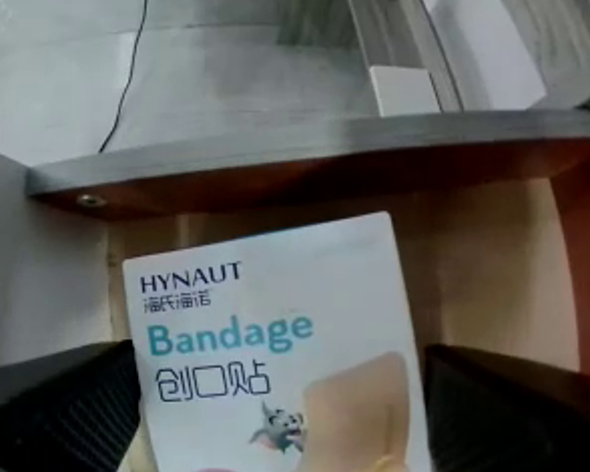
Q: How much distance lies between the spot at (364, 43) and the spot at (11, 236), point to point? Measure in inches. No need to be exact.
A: 25
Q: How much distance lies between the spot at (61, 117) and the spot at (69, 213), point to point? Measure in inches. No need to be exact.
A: 35
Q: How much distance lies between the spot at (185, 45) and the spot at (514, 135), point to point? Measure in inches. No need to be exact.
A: 37
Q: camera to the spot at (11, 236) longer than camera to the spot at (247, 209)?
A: no
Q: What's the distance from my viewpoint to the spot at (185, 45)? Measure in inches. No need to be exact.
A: 30
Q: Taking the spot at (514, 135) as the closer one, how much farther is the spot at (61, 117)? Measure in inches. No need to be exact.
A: 24
